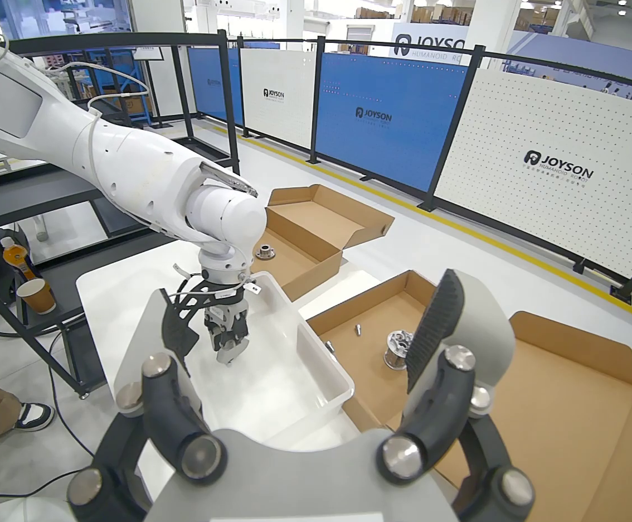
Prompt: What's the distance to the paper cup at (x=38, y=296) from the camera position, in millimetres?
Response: 719 mm or so.

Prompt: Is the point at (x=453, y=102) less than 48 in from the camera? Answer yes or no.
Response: no

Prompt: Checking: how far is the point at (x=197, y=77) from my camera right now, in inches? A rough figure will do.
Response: The depth is 134 in.

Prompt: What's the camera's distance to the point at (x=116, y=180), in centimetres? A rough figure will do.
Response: 32 cm from the camera.

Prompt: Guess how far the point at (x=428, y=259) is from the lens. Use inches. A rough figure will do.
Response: 64 in, roughly.

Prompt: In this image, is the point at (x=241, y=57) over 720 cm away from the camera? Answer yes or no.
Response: no

